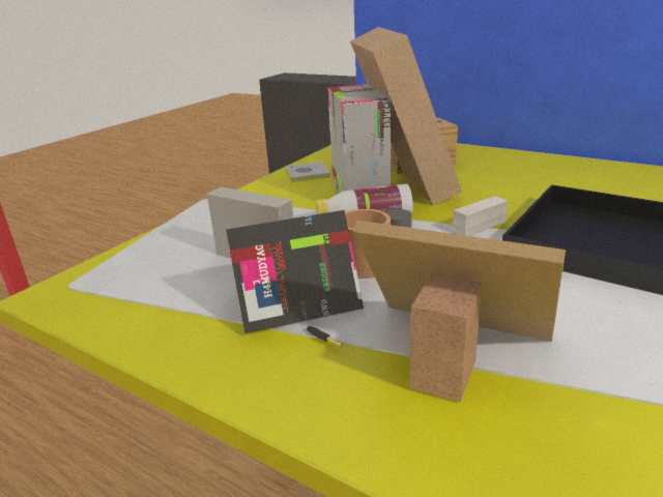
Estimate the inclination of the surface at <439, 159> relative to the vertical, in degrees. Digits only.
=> 0
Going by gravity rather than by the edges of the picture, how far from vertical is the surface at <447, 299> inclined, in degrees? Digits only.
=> 90
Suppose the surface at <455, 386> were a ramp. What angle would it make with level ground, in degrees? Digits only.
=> 90
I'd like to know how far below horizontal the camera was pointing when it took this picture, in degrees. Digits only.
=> 27
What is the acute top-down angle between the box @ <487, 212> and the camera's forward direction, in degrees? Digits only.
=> 58
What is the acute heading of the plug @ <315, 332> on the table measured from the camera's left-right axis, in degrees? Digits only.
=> 43
